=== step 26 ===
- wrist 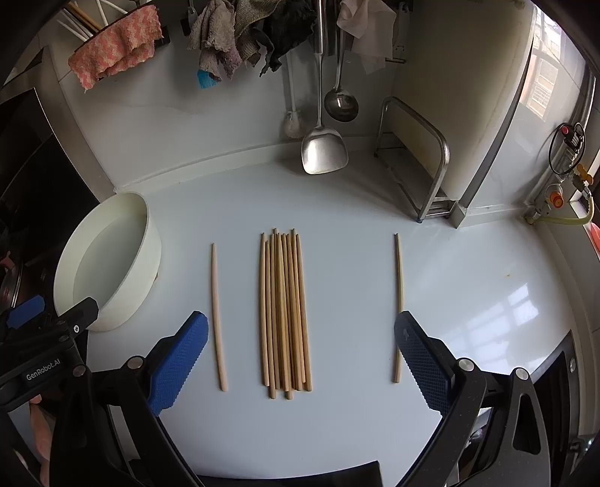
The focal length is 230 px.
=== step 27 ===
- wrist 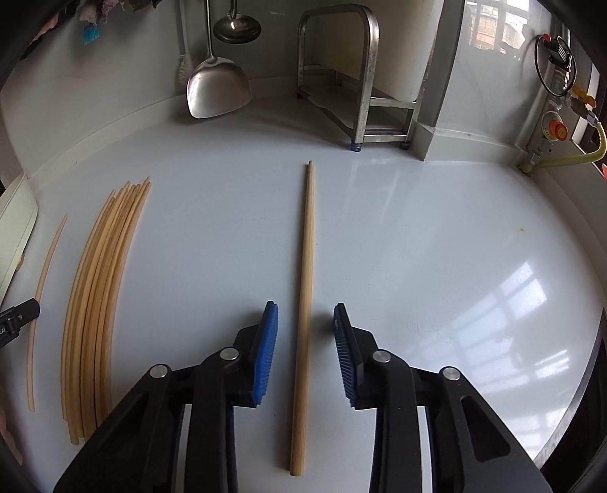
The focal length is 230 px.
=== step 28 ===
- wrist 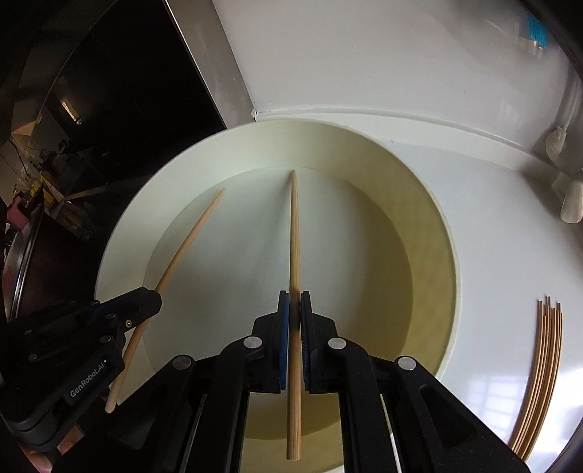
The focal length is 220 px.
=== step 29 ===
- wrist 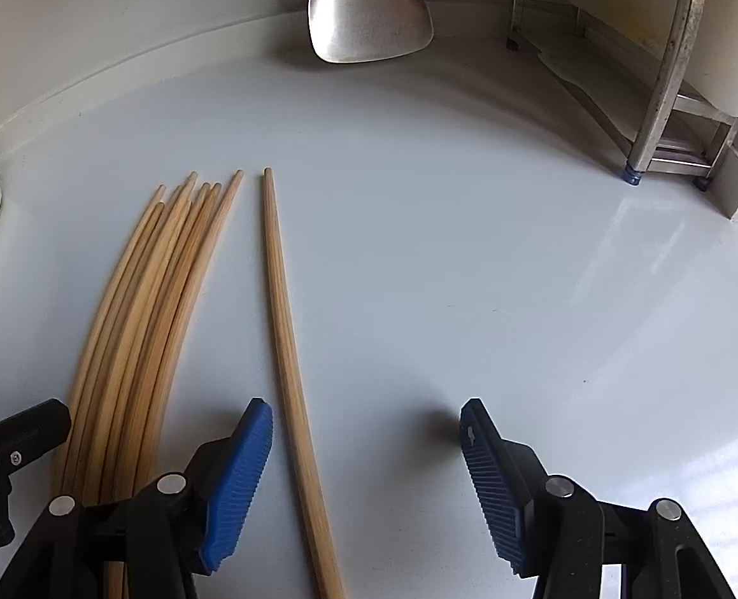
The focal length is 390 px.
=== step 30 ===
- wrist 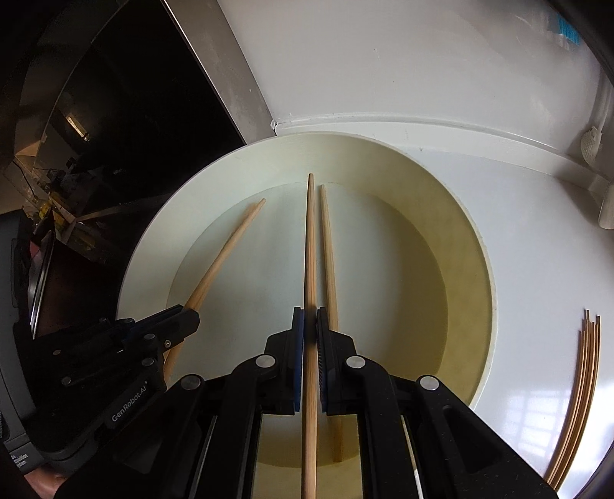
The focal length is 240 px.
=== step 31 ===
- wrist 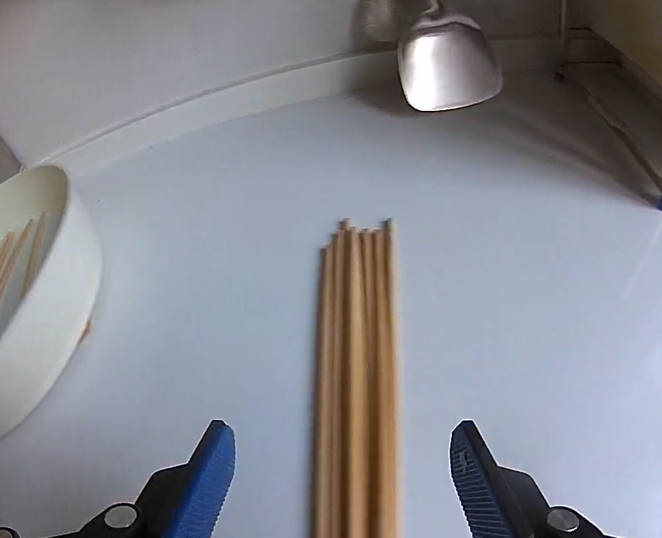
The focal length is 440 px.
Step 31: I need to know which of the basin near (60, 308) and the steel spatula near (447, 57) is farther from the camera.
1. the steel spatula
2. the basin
1. the steel spatula
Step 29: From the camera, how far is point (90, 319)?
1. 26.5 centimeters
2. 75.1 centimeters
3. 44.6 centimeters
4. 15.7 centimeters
4. 15.7 centimeters
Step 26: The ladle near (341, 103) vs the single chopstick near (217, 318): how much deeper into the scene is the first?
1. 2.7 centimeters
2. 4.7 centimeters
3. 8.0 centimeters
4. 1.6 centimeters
2. 4.7 centimeters
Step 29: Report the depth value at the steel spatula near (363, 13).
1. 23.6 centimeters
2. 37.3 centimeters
1. 23.6 centimeters
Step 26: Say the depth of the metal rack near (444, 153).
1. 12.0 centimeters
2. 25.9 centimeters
2. 25.9 centimeters
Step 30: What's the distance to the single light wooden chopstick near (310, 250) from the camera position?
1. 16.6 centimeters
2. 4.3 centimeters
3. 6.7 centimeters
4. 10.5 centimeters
1. 16.6 centimeters
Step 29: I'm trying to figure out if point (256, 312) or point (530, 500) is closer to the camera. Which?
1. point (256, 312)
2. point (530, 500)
2. point (530, 500)
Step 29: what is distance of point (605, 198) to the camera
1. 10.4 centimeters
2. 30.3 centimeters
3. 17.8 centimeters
3. 17.8 centimeters
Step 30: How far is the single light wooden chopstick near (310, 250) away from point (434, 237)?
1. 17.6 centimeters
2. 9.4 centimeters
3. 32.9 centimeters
2. 9.4 centimeters
